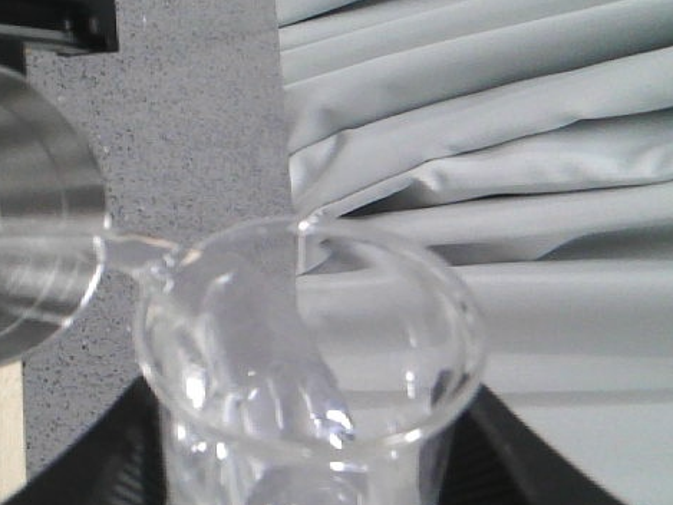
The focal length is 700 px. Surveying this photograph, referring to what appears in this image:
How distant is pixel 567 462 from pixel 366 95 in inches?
21.09

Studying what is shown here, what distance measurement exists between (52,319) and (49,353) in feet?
0.92

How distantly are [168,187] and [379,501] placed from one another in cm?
39.6

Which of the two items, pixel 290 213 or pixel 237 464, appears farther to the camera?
pixel 290 213

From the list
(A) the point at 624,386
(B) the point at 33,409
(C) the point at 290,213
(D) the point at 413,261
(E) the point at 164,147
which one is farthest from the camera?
(C) the point at 290,213

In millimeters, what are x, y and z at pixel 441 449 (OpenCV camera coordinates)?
(16, 31, 111)

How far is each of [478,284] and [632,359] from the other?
0.13 meters

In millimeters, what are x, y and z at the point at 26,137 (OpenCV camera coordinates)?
(-50, -19, 113)

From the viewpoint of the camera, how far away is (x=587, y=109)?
509 millimetres

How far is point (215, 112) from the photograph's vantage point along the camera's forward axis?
52.9 cm

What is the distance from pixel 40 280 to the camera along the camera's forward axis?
0.383 feet

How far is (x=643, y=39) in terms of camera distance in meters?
0.51

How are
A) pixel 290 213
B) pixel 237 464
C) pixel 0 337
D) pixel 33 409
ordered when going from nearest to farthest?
pixel 237 464, pixel 0 337, pixel 33 409, pixel 290 213

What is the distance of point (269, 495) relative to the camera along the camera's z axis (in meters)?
0.09

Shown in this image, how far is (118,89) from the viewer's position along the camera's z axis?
0.43m

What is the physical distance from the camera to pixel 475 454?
0.10 metres

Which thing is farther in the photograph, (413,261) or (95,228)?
(413,261)

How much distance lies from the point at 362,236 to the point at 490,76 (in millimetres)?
460

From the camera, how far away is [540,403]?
0.59m

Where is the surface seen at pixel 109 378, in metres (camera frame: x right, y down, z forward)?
(-0.131, 0.073, 0.405)

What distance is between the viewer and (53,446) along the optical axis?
0.36 m

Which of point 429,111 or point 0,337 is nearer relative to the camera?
point 0,337
